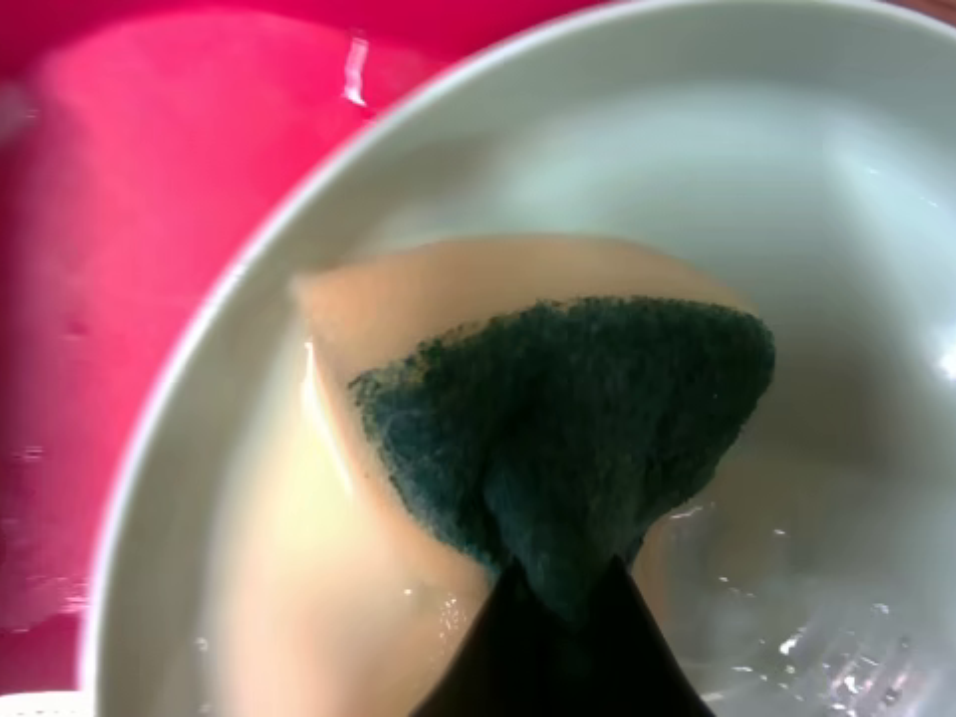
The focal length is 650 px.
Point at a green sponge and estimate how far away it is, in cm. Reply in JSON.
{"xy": [556, 417], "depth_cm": 8.8}
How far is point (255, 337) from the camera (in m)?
0.089
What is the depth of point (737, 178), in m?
0.104
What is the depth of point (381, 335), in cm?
8.9
